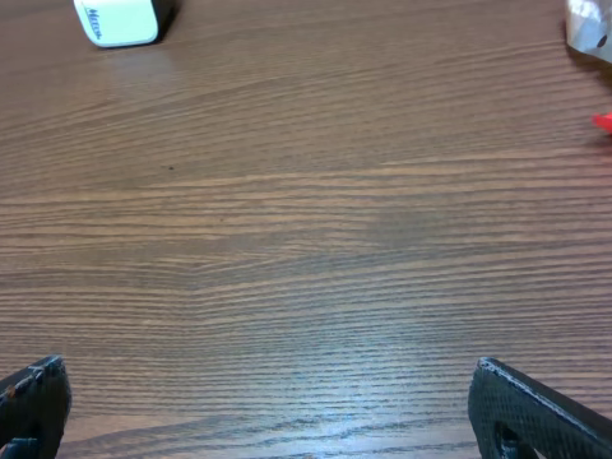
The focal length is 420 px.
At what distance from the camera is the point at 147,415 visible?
0.201 meters

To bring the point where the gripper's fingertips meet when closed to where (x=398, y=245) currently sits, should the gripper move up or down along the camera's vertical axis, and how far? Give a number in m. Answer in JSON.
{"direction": "up", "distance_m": 0.025}

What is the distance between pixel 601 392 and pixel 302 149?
0.712 ft

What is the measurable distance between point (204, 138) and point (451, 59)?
215 millimetres

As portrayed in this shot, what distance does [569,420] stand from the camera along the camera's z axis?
7.0cm

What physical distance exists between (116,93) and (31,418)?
1.244ft

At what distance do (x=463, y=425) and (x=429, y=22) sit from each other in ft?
1.146

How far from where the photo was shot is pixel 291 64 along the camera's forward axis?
1.246 feet

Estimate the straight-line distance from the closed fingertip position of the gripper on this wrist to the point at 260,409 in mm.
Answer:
117

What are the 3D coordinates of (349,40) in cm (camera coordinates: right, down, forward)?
(4.0, -17.8, 39.3)

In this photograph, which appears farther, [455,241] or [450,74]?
[450,74]

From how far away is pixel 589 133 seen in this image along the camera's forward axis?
285 millimetres

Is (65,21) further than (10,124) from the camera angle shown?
Yes

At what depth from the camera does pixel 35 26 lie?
0.522 meters

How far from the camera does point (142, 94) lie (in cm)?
38.0

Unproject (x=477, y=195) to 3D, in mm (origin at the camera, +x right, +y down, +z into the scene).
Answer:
(104, -21, 263)

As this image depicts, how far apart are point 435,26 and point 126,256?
1.104 ft

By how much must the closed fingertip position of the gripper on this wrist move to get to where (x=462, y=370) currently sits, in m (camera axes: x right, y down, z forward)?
(0.082, 0.032, 0.107)

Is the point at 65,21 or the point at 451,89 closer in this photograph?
the point at 451,89

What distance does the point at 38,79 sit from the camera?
427 millimetres

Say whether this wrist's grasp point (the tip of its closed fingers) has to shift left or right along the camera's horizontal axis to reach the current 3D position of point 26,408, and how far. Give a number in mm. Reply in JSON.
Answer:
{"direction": "left", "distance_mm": 45}

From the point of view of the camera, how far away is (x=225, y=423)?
0.641 ft

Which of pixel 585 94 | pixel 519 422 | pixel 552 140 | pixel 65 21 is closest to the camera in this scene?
pixel 519 422

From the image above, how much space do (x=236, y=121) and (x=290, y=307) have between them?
177 mm

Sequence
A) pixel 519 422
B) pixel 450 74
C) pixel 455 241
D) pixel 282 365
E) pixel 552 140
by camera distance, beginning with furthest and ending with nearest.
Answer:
pixel 450 74
pixel 552 140
pixel 455 241
pixel 282 365
pixel 519 422

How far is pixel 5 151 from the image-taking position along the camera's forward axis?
354 mm

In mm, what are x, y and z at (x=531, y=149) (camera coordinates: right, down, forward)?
(145, -52, 282)
